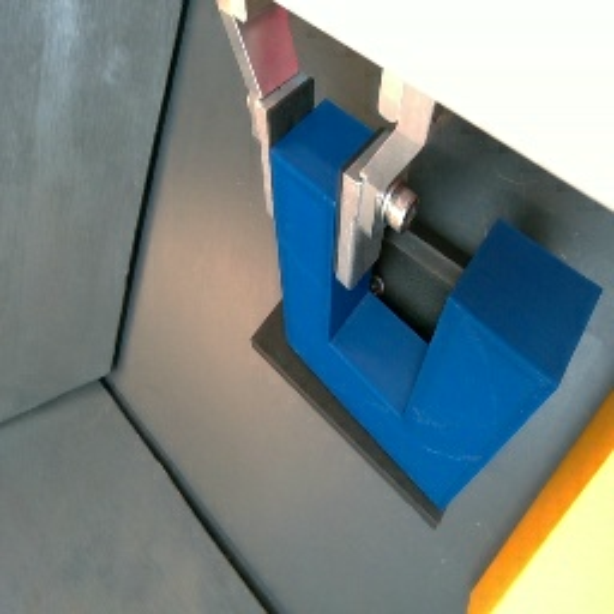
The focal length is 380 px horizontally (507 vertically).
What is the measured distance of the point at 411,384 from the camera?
16.3cm

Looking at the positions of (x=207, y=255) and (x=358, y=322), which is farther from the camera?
(x=207, y=255)

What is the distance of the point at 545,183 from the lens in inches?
6.61

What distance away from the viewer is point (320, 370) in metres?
0.196

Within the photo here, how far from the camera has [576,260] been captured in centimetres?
16.5

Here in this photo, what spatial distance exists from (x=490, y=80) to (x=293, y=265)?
10.2 centimetres

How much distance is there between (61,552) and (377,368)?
294 mm

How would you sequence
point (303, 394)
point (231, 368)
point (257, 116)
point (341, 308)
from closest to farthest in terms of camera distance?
point (257, 116)
point (341, 308)
point (303, 394)
point (231, 368)

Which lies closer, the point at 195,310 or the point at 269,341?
the point at 269,341

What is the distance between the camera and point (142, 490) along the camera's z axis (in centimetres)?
31.4

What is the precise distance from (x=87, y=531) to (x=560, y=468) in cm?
33.4

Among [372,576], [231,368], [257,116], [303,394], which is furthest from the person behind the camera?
[231,368]

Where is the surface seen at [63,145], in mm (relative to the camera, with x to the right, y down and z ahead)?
(-175, -90, 275)

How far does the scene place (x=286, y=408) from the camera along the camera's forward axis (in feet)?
0.837

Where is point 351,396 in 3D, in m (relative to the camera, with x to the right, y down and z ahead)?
(0.025, 0.033, 0.183)

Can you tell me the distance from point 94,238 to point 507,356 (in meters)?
0.305

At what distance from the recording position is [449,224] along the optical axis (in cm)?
19.0

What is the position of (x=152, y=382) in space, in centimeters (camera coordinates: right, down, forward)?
(-13.0, 5.0, 32.7)

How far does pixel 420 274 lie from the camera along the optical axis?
19.3 centimetres

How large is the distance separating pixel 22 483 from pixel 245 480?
209 mm

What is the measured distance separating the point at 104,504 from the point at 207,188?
0.711 feet

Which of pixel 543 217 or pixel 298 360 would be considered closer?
pixel 543 217

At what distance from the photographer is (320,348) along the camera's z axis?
18.3 cm
